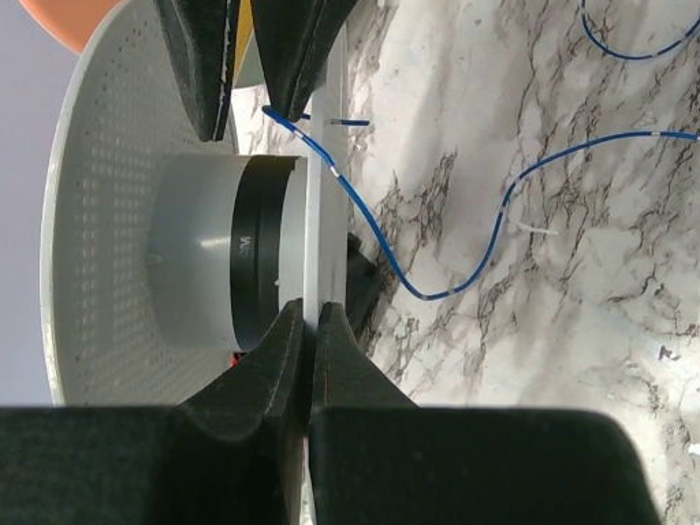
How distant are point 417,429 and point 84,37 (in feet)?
1.135

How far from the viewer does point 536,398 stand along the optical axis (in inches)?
12.78

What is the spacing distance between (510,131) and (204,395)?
11.21 inches

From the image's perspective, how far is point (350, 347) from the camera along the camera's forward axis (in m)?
0.107

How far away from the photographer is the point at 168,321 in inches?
7.18

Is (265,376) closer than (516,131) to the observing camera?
Yes

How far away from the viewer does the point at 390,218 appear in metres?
0.405

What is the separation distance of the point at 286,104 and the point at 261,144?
16.38 inches

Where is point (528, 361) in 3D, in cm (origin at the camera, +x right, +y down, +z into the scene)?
(10.8, 6.0, 32.7)

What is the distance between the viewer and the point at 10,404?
27.35 inches

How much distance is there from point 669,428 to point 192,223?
0.821 feet

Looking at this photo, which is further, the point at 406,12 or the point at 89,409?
the point at 406,12

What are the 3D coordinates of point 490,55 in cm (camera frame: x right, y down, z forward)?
(8.7, -12.8, 32.8)

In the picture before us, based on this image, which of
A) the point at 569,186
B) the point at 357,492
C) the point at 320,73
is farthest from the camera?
the point at 569,186

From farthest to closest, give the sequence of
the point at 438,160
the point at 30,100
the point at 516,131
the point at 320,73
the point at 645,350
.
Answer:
the point at 30,100, the point at 438,160, the point at 516,131, the point at 645,350, the point at 320,73

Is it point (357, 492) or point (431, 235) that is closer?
point (357, 492)

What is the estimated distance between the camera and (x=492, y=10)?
1.063ft

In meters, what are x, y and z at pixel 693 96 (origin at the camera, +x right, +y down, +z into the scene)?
(0.161, -0.078, 0.249)

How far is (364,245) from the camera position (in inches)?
16.85

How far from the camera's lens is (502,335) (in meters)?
0.339

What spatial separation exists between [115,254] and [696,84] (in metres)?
0.261

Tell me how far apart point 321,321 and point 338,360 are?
27 mm

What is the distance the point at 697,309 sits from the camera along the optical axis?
0.841 feet
